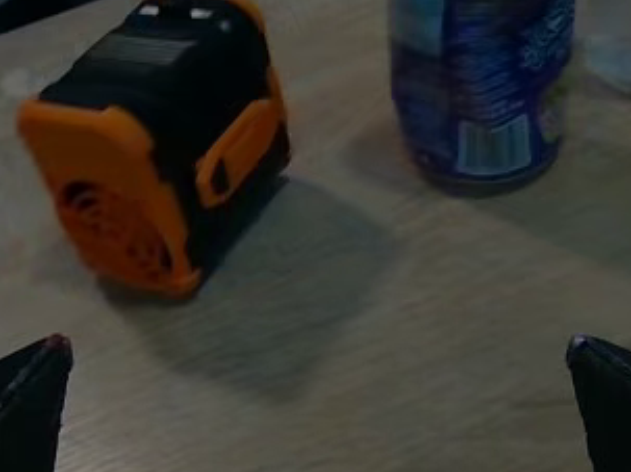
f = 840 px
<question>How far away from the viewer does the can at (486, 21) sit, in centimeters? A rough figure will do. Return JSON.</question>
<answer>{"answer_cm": 26}</answer>
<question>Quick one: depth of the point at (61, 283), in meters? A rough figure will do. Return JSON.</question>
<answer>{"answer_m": 0.28}</answer>
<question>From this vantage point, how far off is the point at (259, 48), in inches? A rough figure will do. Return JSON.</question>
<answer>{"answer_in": 11}</answer>
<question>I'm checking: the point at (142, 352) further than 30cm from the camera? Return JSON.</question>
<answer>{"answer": false}</answer>
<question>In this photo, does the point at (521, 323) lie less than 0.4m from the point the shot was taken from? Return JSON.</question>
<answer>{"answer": true}</answer>
